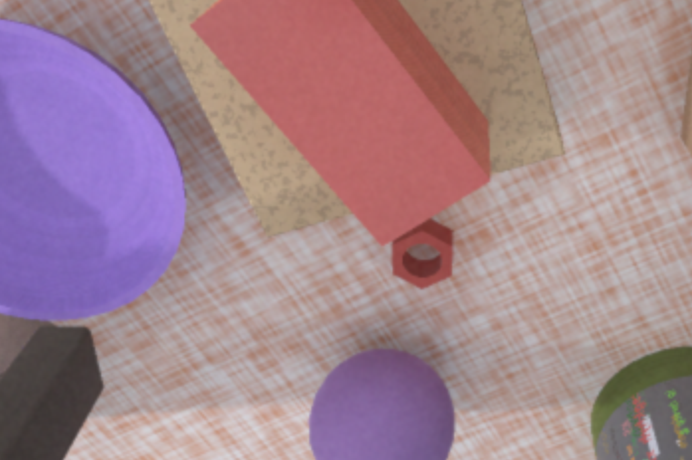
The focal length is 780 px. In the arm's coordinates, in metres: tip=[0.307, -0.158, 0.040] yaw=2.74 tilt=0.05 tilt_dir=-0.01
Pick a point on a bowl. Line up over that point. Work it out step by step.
Bowl: at (12, 167)
Where the gripper would land: (457, 51)
Error right in the picture ~ -0.139 m
Error up in the picture ~ -0.046 m
Picture right, in the arm's axes = (cos(yaw), sin(yaw)) = (cos(2.74), sin(2.74)) = (-0.920, 0.391)
Picture up, in the arm's axes = (-sin(yaw), cos(yaw)) = (-0.391, -0.920)
Move = error right * picture right + error up * picture up = -0.139 * (-0.920, 0.391) + (-0.046) * (-0.391, -0.920) = (0.146, -0.012) m
New position = tip + move = (0.307, -0.158) + (0.146, -0.012) = (0.453, -0.170) m
Length of the move = sqrt(0.146**2 + (-0.012)**2) = 0.146 m
Lined up before the move (within 0.02 m)? 0.146 >= 0.02, so no
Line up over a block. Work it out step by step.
Block: at (351, 82)
Where the gripper would land: (457, 51)
Error right in the picture ~ -0.023 m
Error up in the picture ~ 0.005 m, after correcting for the viewing angle (in raw pixels, the point is below the landing spot)
Picture right, in the arm's axes = (cos(yaw), sin(yaw)) = (cos(2.74), sin(2.74)) = (-0.920, 0.391)
Picture up, in the arm's axes = (-sin(yaw), cos(yaw)) = (-0.391, -0.920)
Move = error right * picture right + error up * picture up = -0.023 * (-0.920, 0.391) + 0.005 * (-0.391, -0.920) = (0.019, -0.014) m
New position = tip + move = (0.307, -0.158) + (0.019, -0.014) = (0.326, -0.172) m
Length of the move = sqrt(0.019**2 + (-0.014)**2) = 0.024 m
Lined up before the move (within 0.02 m)? 0.024 >= 0.02, so no
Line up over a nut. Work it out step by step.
Nut: at (417, 266)
Where the gripper would land: (457, 51)
Error right in the picture ~ -0.013 m
Error up in the picture ~ -0.079 m
Picture right, in the arm's axes = (cos(yaw), sin(yaw)) = (cos(2.74), sin(2.74)) = (-0.920, 0.391)
Picture up, in the arm's axes = (-sin(yaw), cos(yaw)) = (-0.391, -0.920)
Move = error right * picture right + error up * picture up = -0.013 * (-0.920, 0.391) + (-0.079) * (-0.391, -0.920) = (0.043, 0.068) m
New position = tip + move = (0.307, -0.158) + (0.043, 0.068) = (0.350, -0.090) m
Length of the move = sqrt(0.043**2 + 0.068**2) = 0.080 m
Lined up before the move (within 0.02 m)? 0.080 >= 0.02, so no
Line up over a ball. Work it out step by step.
Ball: at (381, 425)
Where the gripper would land: (457, 51)
Error right in the picture ~ -0.022 m
Error up in the picture ~ -0.112 m
Picture right, in the arm's axes = (cos(yaw), sin(yaw)) = (cos(2.74), sin(2.74)) = (-0.920, 0.391)
Picture up, in the arm's axes = (-sin(yaw), cos(yaw)) = (-0.391, -0.920)
Move = error right * picture right + error up * picture up = -0.022 * (-0.920, 0.391) + (-0.112) * (-0.391, -0.920) = (0.064, 0.094) m
New position = tip + move = (0.307, -0.158) + (0.064, 0.094) = (0.371, -0.064) m
Length of the move = sqrt(0.064**2 + 0.094**2) = 0.114 m
Lined up before the move (within 0.02 m)? 0.114 >= 0.02, so no
